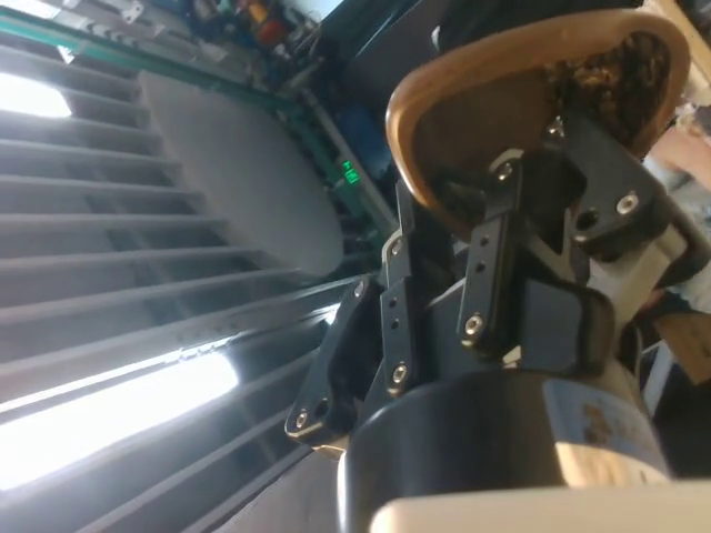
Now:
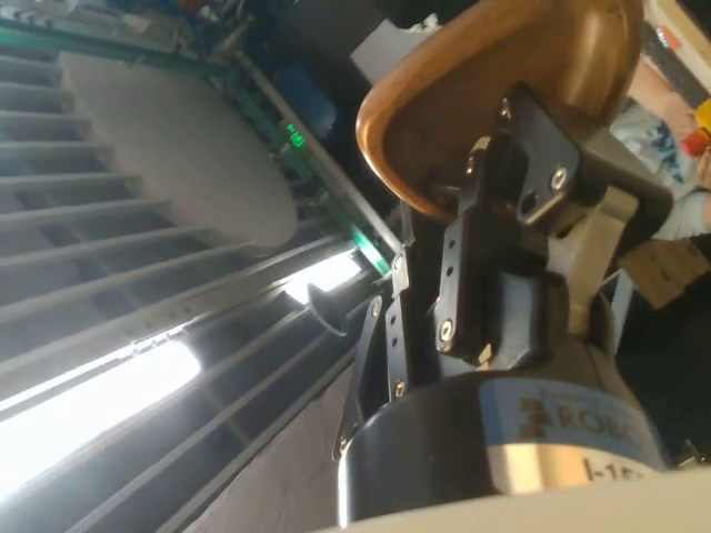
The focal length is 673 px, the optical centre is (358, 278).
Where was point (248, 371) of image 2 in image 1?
[281, 392]
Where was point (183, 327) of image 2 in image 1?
[228, 340]
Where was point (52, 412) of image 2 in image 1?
[100, 404]
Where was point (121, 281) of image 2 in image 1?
[174, 290]
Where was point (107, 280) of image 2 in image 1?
[161, 288]
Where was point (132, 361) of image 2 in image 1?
[177, 367]
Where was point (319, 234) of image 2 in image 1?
[363, 270]
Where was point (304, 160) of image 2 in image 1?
[357, 197]
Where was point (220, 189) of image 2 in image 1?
[274, 215]
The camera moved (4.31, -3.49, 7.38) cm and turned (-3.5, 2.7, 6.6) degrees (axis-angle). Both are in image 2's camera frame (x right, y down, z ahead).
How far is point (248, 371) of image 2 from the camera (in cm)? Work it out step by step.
Same point in image 1: (281, 392)
Lens distortion: small
Corrected for the turn = (281, 392) rotated by (3.5, -2.7, -6.6) degrees = (261, 361)
Shift in x = 261 - 248 = 13 px
Pixels from centre = 261 - 358 = -97 px
Depth = (focal length × move right - pixels from centre × move ahead) / shift = (673 × 4.31 - (-97) × 7.38) / 13 = (2900.63 - (-715.86)) / 13 = 3616.49 / 13 = 278.2 cm
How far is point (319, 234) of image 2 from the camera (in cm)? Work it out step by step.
Same point in image 1: (363, 270)
Lens distortion: small
Corrected for the turn = (363, 270) rotated by (3.5, -2.7, -6.6) degrees = (328, 230)
Shift in x = 328 - 319 = 9 px, too small to triangulate
Depth ≈ 418.8 cm
